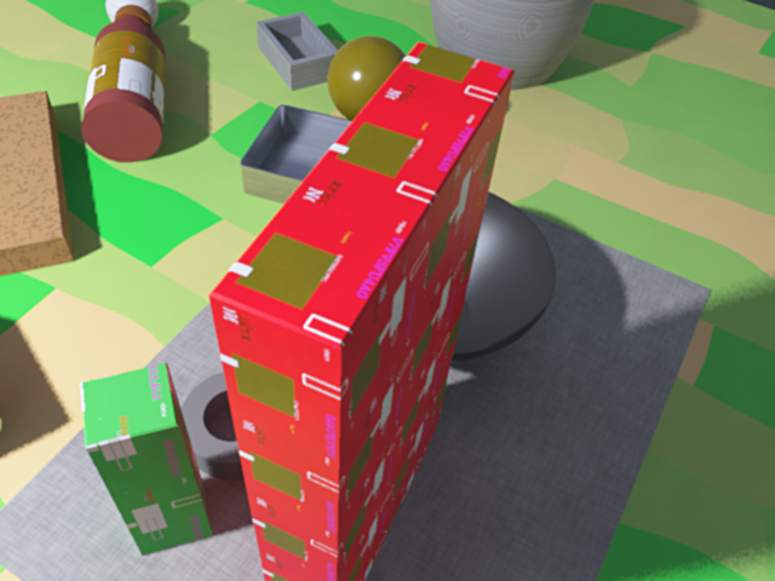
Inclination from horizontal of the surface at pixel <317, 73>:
90°
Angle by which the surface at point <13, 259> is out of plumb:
0°
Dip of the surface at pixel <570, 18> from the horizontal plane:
86°
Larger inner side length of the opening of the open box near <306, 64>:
6.2 cm
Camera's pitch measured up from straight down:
41°
